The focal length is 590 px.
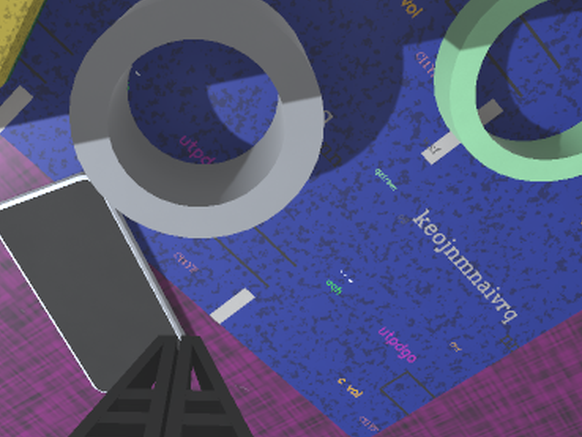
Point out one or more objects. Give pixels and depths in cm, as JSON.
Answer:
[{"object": "phone", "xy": [87, 275], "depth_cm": 32.5}]

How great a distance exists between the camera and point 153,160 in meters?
0.287

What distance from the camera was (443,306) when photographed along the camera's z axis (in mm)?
361

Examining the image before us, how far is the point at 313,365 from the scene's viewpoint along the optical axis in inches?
14.84

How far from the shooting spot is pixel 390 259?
343 millimetres

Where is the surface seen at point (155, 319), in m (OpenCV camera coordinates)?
(-0.079, 0.058, 0.342)

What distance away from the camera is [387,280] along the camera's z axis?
1.147 ft

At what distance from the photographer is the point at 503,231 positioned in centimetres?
33.9

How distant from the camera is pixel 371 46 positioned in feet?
0.930

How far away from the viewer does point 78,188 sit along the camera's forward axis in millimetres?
298
